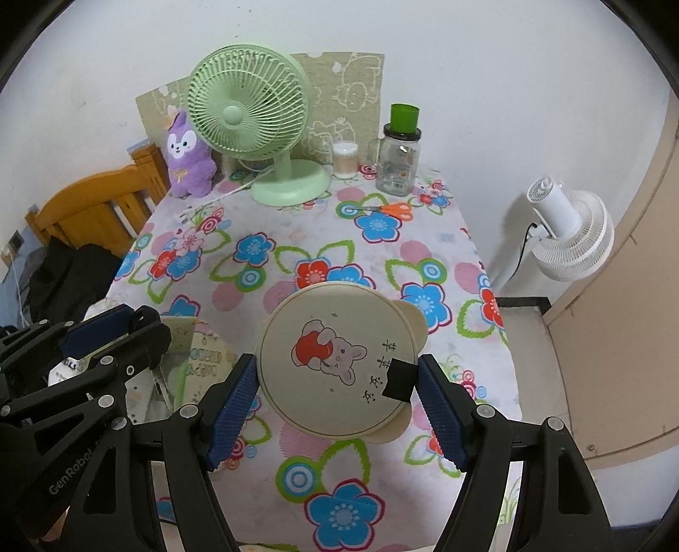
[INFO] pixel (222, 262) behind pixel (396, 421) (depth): 30.4cm
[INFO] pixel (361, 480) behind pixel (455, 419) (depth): 15.8cm
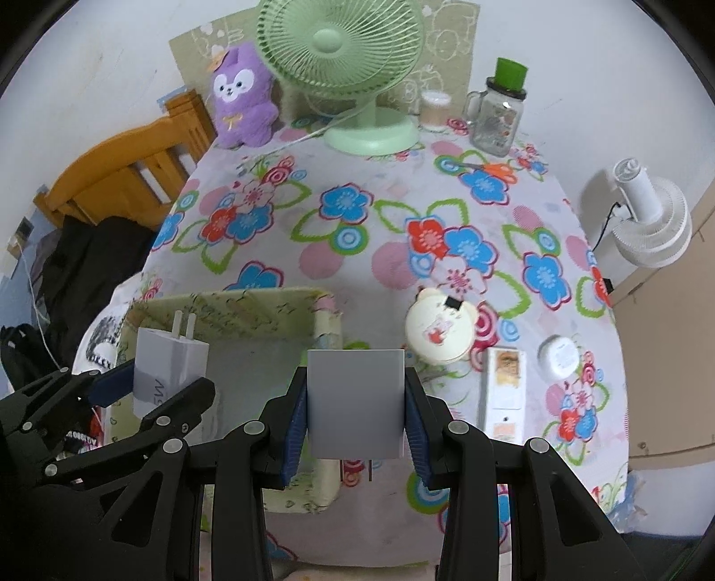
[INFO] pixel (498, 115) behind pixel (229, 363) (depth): 6.4cm
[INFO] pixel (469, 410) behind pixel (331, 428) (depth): 13.8cm
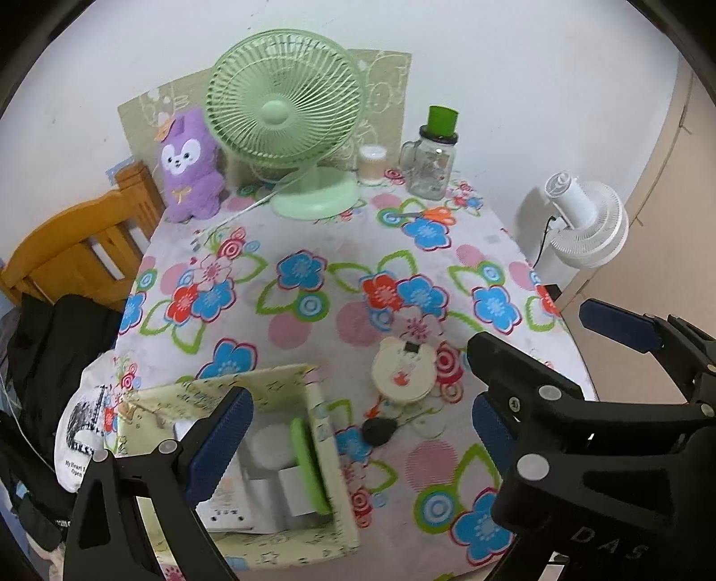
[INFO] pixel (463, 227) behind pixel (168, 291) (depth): 9.9cm
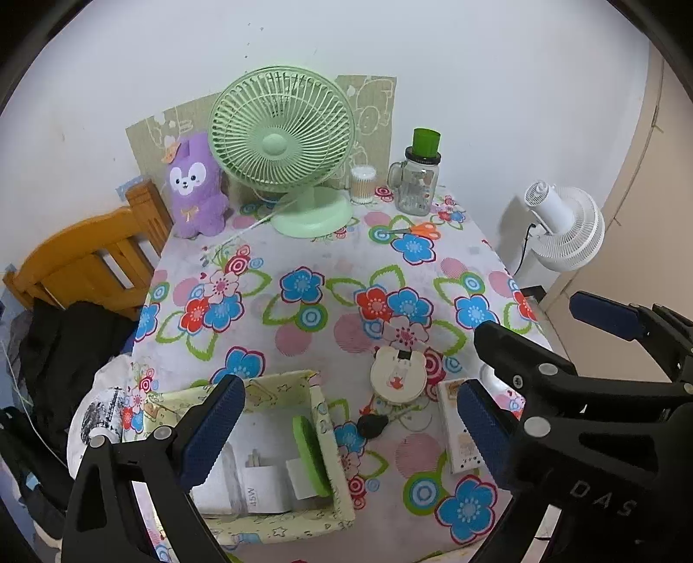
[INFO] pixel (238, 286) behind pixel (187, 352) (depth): 7.8cm
